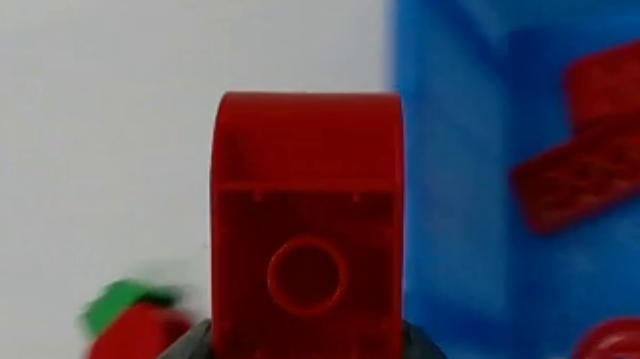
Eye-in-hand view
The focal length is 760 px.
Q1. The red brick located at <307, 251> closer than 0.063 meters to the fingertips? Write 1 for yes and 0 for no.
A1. 1

